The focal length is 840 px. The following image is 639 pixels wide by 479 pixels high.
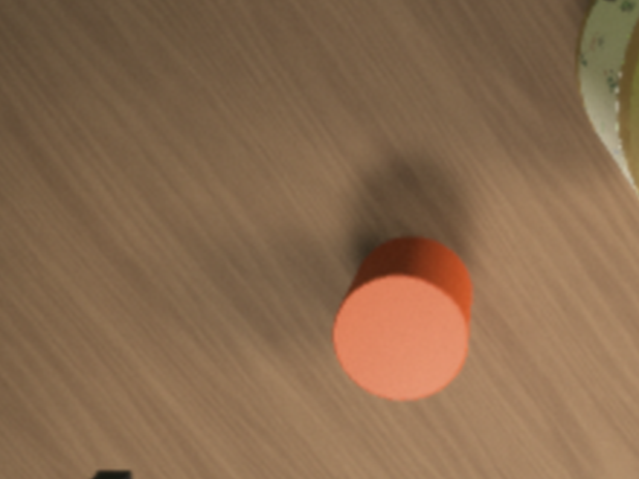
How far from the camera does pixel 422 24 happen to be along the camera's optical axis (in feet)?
0.76

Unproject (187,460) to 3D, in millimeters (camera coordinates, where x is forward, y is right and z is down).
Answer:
(287, -42, 72)

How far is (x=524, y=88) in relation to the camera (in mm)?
230

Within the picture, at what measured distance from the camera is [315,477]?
0.28 m

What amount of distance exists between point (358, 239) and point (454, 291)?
0.138 feet

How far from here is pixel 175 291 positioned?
270 millimetres

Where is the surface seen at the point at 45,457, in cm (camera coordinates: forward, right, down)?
(29.7, -8.8, 7.2)

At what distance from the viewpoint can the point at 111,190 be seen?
0.26m

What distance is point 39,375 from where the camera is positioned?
28.8 centimetres

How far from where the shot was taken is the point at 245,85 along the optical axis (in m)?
0.25

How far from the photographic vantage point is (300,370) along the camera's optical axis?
0.884ft
